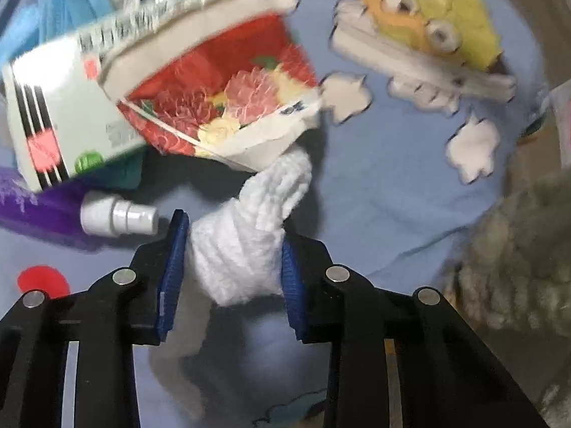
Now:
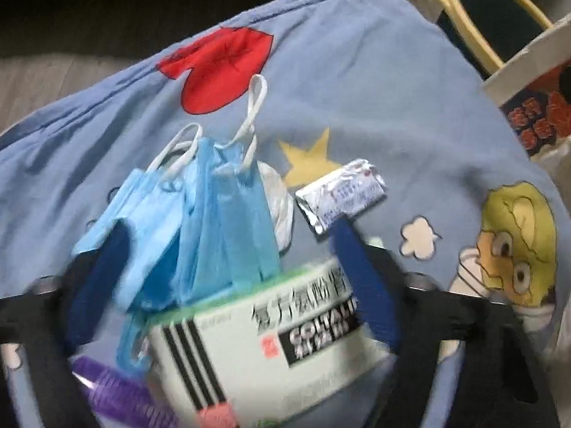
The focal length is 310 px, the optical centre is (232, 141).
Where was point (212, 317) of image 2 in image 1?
[44, 51]
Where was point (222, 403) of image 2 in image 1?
[47, 130]
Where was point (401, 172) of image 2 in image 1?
out of view
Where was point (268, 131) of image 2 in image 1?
out of view
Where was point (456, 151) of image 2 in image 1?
out of view
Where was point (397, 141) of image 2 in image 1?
out of view
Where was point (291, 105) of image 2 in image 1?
out of view
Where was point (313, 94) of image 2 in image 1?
out of view
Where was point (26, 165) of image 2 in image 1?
out of view
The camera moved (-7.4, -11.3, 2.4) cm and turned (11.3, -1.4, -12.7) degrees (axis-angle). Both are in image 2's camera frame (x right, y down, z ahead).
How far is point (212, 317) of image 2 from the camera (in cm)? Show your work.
Match in image 1: (44, 51)
Lens distortion: too large to triangulate
Depth by eye ≈ 11.6 cm
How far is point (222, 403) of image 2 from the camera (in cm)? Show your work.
Match in image 1: (47, 130)
Lens distortion: too large to triangulate
Depth by eye ≈ 10.0 cm
